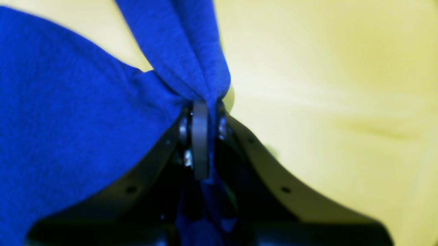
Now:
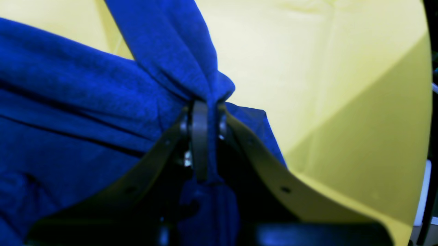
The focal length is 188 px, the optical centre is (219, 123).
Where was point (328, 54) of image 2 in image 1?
[420, 199]
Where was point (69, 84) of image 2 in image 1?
out of view
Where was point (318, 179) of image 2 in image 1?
out of view
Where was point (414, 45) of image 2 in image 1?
out of view
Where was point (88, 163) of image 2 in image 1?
out of view
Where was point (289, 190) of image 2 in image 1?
on the gripper
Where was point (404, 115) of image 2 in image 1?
out of view
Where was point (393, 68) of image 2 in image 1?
out of view
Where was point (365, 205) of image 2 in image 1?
out of view
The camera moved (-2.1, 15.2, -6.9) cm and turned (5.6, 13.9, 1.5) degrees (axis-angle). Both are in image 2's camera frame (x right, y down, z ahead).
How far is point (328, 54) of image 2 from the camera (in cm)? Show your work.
In image 1: (420, 199)
Lens distortion: too large to triangulate
Estimated depth: about 22.9 cm
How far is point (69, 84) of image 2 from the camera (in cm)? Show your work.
In image 1: out of view, so can't triangulate
Estimated depth: about 16.0 cm
